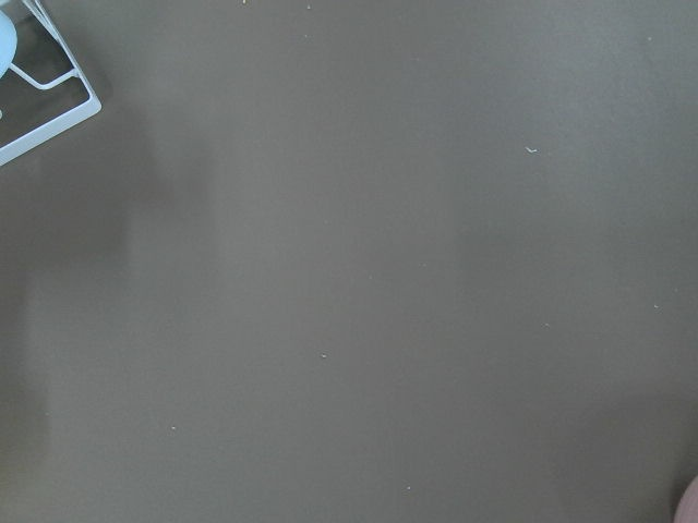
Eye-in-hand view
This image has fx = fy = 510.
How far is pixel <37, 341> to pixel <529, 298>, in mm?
320
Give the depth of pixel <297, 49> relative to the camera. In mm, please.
366
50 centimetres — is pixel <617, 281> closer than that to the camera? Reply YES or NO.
YES
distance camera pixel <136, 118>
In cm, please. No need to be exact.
35
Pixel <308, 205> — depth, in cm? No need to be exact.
34
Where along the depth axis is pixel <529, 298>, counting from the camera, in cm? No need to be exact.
34
